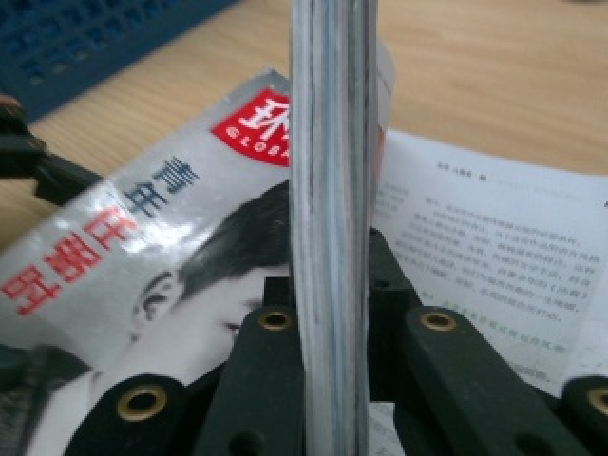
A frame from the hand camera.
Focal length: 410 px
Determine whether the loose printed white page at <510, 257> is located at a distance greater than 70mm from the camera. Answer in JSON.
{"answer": true}
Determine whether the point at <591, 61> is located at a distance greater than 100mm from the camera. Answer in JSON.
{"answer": true}
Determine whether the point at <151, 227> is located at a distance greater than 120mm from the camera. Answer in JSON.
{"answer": true}
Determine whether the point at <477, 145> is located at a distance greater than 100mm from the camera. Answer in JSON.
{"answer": true}
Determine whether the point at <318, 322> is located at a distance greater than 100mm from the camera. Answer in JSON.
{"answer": false}
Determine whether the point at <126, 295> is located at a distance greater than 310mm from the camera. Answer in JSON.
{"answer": false}
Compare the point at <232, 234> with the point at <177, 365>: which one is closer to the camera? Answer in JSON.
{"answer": "point at <177, 365>"}
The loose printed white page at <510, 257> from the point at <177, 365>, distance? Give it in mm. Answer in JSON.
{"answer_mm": 127}
